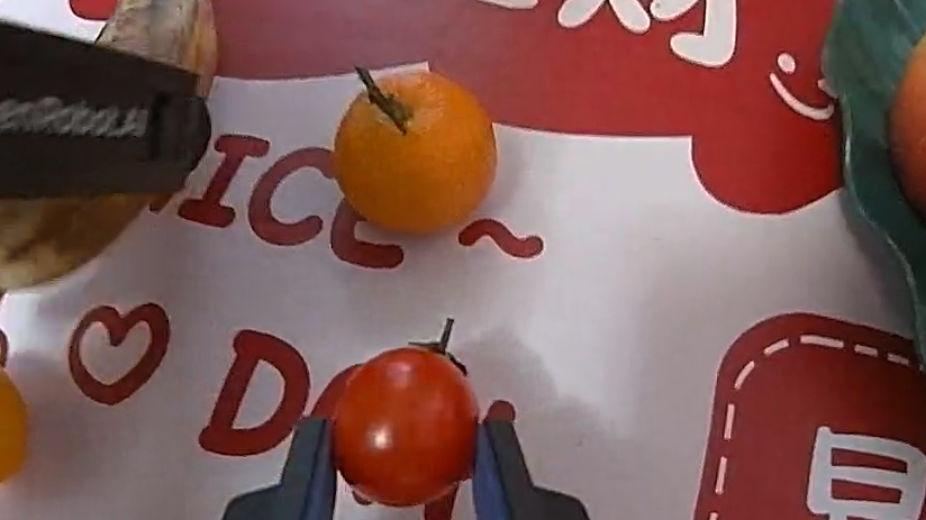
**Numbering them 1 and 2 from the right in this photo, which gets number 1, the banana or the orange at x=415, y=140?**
the orange

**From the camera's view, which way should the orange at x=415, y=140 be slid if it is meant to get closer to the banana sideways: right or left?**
left

